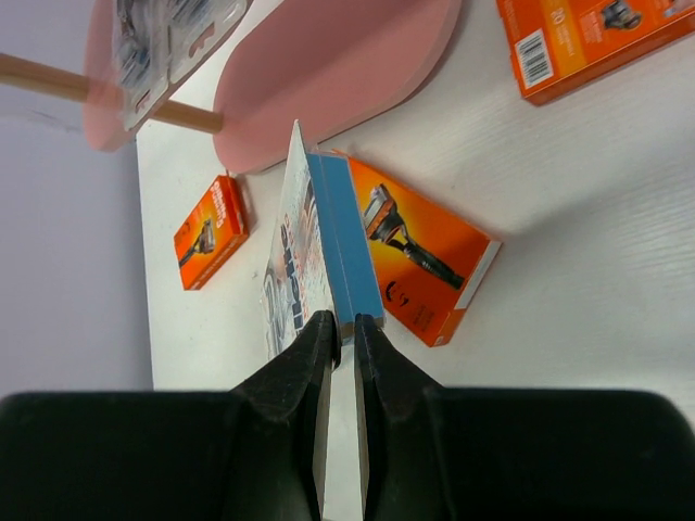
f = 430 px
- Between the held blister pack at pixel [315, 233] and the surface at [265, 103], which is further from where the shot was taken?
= surface at [265, 103]
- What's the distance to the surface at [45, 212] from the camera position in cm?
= 80.5
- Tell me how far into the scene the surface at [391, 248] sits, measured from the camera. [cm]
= 36.8
